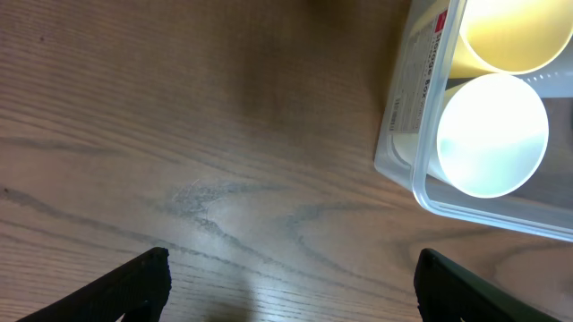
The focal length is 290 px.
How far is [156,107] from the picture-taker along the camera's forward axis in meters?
0.242

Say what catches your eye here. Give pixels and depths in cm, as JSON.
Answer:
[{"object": "white cup", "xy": [491, 134], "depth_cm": 18.9}]

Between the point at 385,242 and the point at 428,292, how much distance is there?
0.202 m

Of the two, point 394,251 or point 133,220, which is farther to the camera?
point 394,251

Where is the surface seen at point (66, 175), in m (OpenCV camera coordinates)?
(-0.186, 0.010, 0.241)

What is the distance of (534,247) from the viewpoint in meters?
0.297

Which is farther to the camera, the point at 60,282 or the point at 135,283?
the point at 60,282

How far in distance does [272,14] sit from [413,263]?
264mm

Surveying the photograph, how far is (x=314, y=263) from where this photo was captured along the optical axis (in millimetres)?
274

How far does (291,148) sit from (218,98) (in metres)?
0.075

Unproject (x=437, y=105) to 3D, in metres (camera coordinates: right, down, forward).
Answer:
(0.080, -0.032, 0.157)

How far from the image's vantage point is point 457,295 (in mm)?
73

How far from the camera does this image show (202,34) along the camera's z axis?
0.239 m

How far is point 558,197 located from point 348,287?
0.231m

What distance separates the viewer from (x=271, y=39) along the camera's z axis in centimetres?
24.6

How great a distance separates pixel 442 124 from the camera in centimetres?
17.5

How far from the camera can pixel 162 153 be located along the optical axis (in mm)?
247

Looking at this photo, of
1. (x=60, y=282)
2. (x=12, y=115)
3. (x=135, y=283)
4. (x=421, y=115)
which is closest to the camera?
(x=135, y=283)
